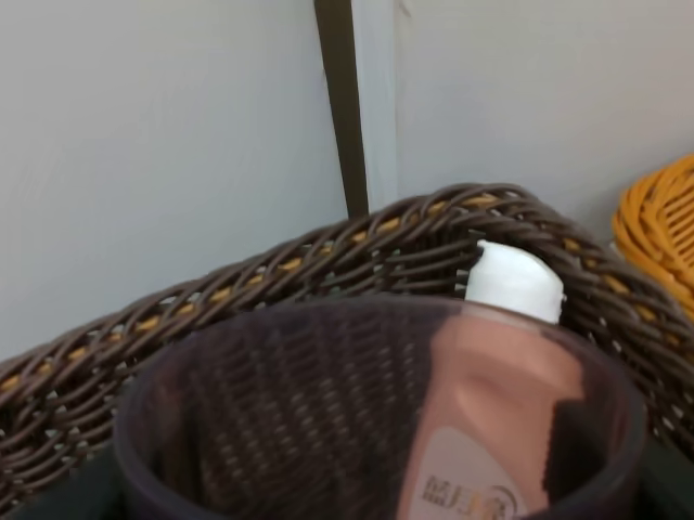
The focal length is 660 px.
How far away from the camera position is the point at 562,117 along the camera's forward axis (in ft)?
1.100

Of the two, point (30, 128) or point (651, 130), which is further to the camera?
point (651, 130)

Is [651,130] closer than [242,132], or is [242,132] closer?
[242,132]

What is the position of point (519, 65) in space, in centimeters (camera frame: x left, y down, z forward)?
(-8.0, -8.7, 30.4)

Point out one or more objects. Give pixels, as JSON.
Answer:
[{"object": "translucent purple cup", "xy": [271, 424]}]

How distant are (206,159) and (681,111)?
0.262 metres

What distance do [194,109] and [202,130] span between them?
1.0 cm

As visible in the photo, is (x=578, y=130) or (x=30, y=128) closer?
(x=30, y=128)

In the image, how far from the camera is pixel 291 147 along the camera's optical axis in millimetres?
288

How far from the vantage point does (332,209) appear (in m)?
0.323

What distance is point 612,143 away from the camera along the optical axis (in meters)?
0.358

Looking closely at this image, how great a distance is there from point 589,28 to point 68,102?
231mm

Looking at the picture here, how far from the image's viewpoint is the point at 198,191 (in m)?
0.281

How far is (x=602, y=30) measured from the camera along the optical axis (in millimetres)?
316

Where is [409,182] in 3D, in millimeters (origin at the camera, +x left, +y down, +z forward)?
(-31, -35, 317)

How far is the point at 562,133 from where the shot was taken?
341mm

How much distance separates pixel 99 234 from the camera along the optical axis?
274 mm
